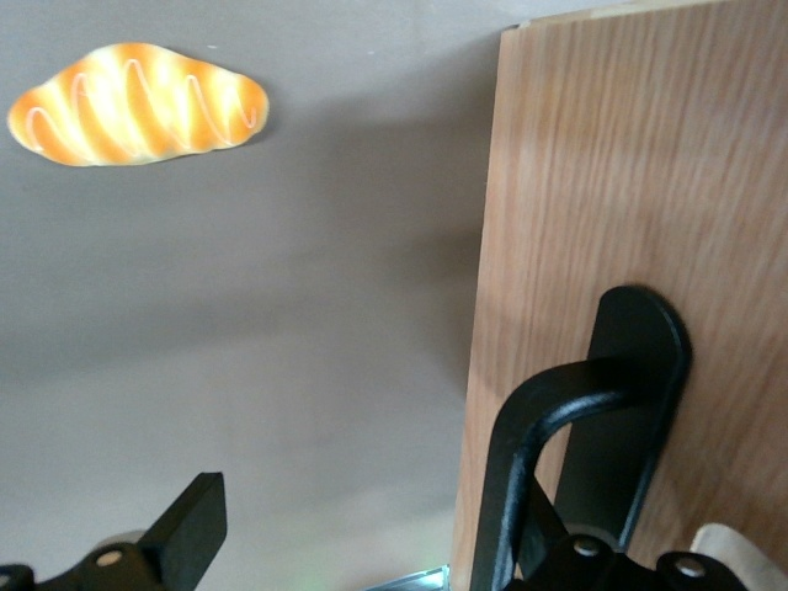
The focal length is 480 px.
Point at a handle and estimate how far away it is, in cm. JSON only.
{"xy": [542, 431], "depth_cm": 12.5}
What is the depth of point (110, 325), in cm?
34.0
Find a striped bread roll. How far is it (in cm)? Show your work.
Position in the image: (134, 106)
Endpoints: (138, 43), (138, 164)
Apparent size = 164 - 43 = 121 px
Physical size: about 6.4 cm
Depth = focal length * physical size / apparent size = 480 * 6.4 / 121 = 25.4 cm
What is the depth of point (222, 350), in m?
0.370
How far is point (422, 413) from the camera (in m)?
0.449
